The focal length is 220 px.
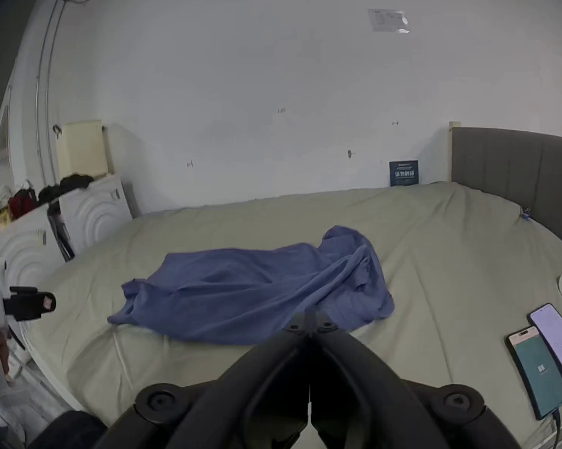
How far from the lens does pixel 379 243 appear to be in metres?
0.524

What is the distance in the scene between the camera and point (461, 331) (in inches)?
9.07

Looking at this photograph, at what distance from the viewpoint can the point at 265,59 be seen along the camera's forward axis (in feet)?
3.200

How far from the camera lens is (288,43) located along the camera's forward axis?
0.916 meters

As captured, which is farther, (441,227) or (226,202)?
(226,202)

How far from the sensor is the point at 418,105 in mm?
905

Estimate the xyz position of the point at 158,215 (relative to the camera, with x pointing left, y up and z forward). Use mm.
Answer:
(803, 57, 1278)

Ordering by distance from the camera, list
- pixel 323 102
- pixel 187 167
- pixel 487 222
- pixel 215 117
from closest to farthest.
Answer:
pixel 487 222 → pixel 323 102 → pixel 215 117 → pixel 187 167

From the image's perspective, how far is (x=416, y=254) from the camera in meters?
0.441

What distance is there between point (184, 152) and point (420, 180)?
1474 mm

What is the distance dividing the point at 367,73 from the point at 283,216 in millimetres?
898

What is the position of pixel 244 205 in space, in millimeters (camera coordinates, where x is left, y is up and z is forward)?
(193, 96, 1115)

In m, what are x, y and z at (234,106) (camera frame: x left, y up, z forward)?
(0.286, 0.674, 1.116)

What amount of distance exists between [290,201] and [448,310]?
0.859 metres

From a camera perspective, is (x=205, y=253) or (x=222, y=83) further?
(x=222, y=83)

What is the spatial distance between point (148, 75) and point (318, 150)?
1329 mm

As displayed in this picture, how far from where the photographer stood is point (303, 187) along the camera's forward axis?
1.223 metres

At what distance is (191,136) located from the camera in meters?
1.234

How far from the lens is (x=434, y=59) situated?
2.483ft

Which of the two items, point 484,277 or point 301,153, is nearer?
point 484,277

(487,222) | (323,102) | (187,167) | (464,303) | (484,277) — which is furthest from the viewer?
(187,167)

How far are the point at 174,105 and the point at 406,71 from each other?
1.407 metres

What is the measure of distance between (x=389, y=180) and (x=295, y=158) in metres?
0.556
